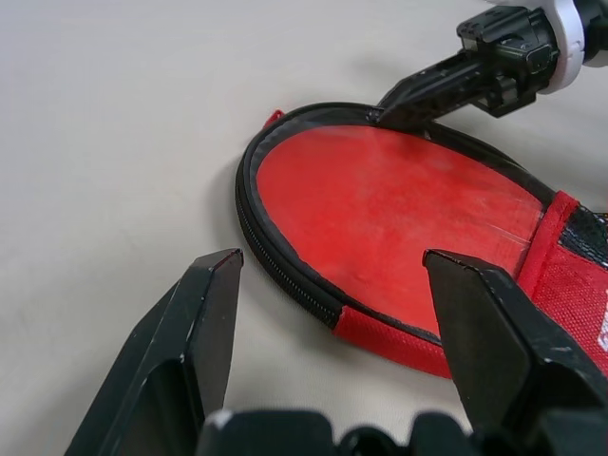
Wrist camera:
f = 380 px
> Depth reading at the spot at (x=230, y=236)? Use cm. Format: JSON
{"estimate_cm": 18.0}
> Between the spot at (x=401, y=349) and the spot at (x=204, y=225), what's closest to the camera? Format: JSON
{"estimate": "spot at (x=401, y=349)"}
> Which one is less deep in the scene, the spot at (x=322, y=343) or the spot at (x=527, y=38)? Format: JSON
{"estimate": "spot at (x=322, y=343)"}
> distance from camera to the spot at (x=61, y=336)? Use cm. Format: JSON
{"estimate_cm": 13.5}
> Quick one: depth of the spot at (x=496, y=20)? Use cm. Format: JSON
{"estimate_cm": 21.9}
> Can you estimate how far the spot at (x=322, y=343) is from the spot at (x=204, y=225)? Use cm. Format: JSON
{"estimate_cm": 8.0}
